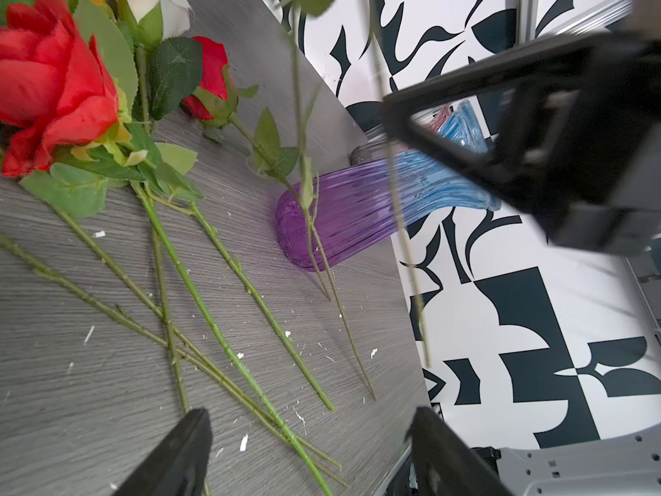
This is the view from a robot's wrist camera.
To pan the camera from the long green rose stem seen at <194, 207> toward the vase seen at <354, 221>, which way should it not turn, right or left?
left
If a tag for the gripper must sit beside it facing the long green rose stem seen at <194, 207>, should it go on the gripper's left or right side?
left
